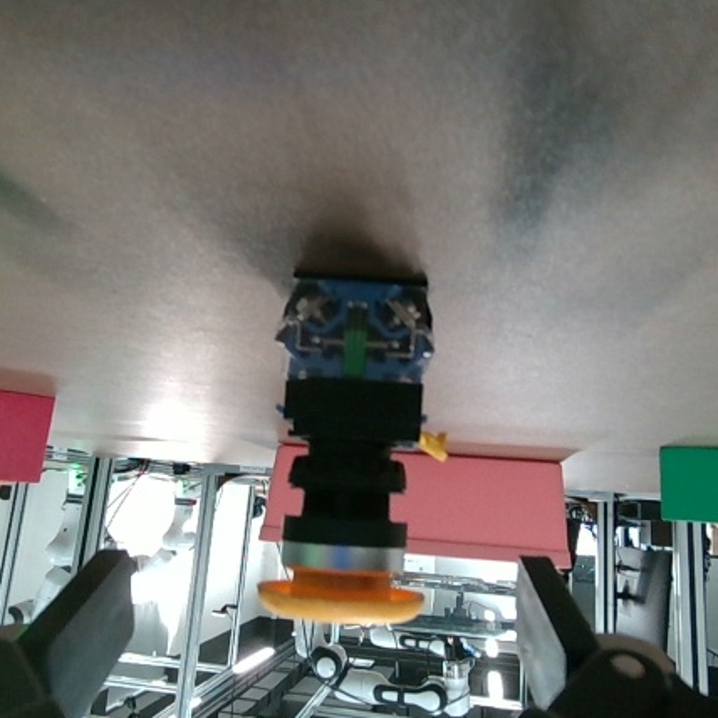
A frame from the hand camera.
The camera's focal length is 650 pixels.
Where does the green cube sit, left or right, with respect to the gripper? right
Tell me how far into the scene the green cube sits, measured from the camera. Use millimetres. approximately 440 millimeters
